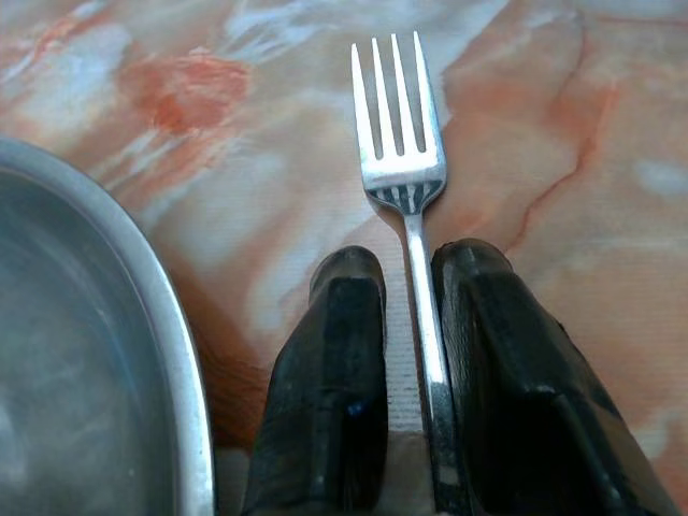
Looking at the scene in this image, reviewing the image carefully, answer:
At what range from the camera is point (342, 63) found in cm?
15.0

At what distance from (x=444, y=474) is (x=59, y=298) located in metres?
0.097

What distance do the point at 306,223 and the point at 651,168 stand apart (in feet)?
0.310

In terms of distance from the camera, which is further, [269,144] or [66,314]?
[269,144]

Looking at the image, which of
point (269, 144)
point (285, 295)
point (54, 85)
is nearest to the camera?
point (285, 295)

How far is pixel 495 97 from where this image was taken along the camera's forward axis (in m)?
0.134

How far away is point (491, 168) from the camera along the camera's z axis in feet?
0.394

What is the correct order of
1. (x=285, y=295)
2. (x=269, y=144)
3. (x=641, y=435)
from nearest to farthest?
1. (x=641, y=435)
2. (x=285, y=295)
3. (x=269, y=144)

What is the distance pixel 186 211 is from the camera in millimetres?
126

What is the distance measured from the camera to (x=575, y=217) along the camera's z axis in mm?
110

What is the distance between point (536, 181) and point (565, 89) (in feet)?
0.127

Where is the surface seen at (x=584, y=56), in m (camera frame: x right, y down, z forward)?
(0.078, -0.064, 0.139)

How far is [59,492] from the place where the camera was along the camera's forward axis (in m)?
0.091

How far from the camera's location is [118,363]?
96 mm

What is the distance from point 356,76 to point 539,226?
3.09 inches

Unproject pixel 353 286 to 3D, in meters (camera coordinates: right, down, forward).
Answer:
(0.002, 0.007, 0.089)

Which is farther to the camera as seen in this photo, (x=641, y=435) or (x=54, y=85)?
(x=54, y=85)

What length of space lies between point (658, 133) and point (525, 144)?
0.120 ft

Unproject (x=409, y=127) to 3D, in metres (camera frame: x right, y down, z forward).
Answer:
(0.019, -0.038, 0.128)

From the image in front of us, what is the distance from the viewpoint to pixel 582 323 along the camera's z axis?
9.6cm

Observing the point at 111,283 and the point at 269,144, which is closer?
the point at 111,283

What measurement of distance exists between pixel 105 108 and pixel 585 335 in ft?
0.548

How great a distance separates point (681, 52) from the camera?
0.135m
